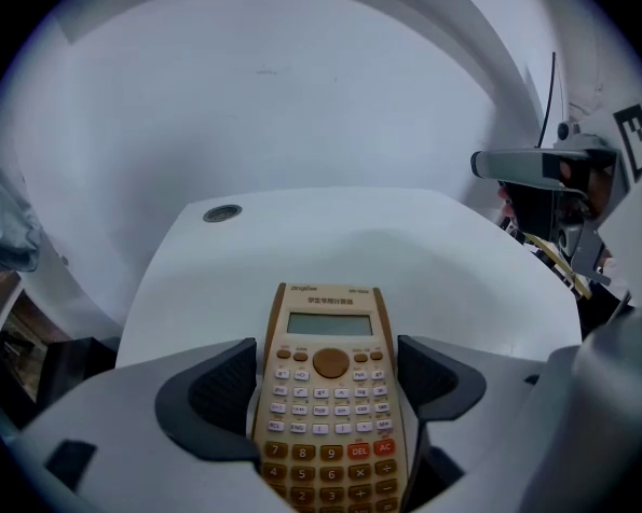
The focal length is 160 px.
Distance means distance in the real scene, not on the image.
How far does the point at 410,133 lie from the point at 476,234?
0.455 metres

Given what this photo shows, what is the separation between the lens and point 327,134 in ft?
1.356

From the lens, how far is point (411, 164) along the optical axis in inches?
22.38

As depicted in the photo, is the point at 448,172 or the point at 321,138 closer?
the point at 321,138

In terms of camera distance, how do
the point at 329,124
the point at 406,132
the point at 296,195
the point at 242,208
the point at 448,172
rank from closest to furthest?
the point at 242,208 < the point at 296,195 < the point at 329,124 < the point at 406,132 < the point at 448,172

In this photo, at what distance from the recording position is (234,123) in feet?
1.046

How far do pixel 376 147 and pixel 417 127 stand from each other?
0.209 metres

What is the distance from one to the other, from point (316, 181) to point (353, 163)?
14.3 centimetres

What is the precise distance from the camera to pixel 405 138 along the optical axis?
485mm

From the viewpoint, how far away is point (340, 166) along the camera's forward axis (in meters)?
0.495

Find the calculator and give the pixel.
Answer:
(330, 402)

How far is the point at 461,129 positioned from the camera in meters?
0.503

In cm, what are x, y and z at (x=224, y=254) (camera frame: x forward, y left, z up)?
(19.3, 12.3, 0.2)

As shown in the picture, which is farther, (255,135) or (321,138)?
(321,138)

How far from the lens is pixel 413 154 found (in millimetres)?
541

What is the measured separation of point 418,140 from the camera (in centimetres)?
50.2

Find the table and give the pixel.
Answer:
(438,250)

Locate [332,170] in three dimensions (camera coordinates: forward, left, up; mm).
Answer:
(497, -37, 283)

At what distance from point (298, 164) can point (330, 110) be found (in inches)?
7.28
